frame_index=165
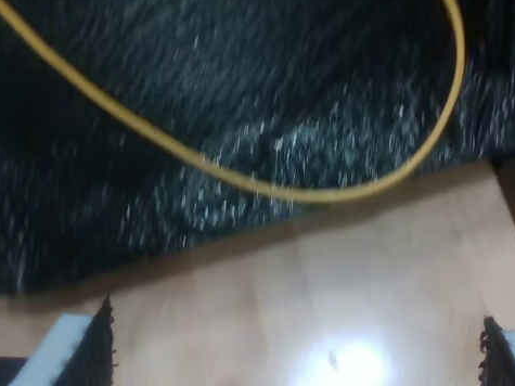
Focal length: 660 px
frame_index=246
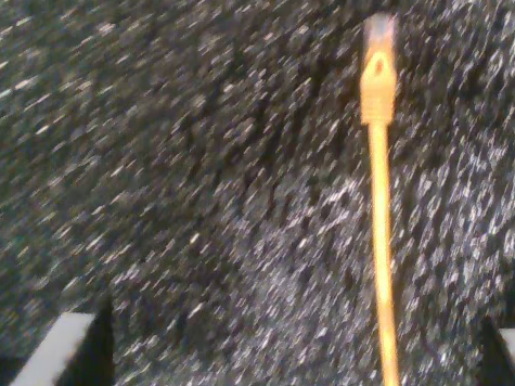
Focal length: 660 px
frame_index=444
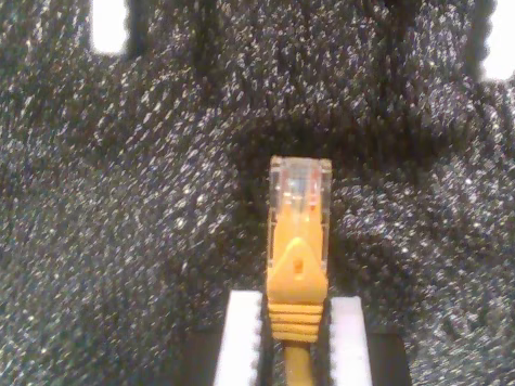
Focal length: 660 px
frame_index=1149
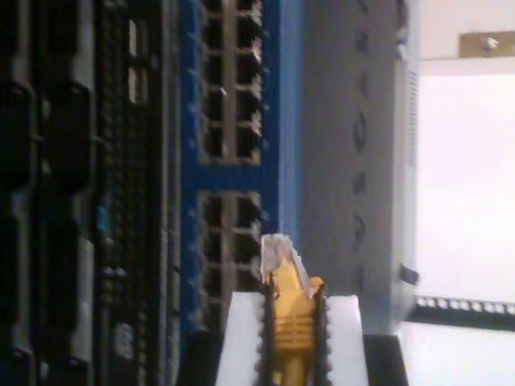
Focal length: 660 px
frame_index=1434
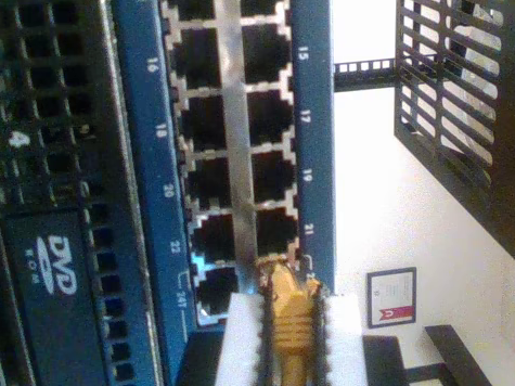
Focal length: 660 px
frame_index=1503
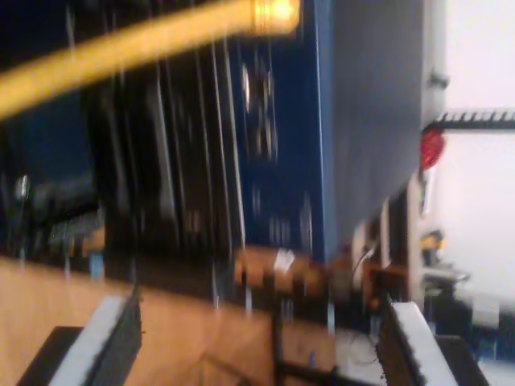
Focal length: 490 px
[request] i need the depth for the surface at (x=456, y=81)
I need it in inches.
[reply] about 33.4 inches
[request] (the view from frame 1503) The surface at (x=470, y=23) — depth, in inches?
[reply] about 32.3 inches
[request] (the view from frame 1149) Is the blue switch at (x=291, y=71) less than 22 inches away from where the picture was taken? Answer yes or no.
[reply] yes
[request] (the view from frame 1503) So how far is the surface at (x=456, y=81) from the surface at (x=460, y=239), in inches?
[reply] about 11.3 inches
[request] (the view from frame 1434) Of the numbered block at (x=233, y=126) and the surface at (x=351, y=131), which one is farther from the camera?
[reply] the surface at (x=351, y=131)
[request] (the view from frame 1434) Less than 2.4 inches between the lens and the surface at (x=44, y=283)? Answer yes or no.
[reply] no
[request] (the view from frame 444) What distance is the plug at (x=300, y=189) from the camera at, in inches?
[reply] about 4.9 inches
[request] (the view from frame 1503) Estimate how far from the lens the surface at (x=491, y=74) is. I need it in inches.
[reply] about 32.3 inches
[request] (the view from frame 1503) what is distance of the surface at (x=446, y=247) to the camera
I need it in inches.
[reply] about 36.5 inches
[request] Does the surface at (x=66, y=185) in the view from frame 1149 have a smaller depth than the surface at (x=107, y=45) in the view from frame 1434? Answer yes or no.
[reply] no
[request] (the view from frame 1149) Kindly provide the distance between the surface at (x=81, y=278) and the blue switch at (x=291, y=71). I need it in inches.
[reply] about 4.6 inches
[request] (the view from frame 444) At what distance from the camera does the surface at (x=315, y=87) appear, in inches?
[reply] about 15.4 inches
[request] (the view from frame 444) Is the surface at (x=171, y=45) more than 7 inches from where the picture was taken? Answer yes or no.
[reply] yes
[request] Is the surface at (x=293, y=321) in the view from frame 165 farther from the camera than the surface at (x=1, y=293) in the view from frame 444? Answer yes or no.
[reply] yes
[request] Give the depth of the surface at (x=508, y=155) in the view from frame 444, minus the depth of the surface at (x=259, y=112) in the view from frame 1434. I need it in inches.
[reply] 9.2 inches
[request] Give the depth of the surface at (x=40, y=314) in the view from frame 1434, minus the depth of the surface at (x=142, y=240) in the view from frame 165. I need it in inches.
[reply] -13.0 inches
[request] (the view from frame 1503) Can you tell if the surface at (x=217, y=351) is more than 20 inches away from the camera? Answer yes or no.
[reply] yes
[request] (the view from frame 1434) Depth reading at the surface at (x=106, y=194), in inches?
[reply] about 5.3 inches
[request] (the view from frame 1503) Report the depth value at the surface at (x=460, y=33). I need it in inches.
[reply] about 32.7 inches
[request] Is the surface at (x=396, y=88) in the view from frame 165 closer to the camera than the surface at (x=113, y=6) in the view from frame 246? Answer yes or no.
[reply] no
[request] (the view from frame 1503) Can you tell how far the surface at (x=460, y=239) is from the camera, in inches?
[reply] about 35.9 inches
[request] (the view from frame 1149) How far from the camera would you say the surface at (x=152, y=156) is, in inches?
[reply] about 10.3 inches
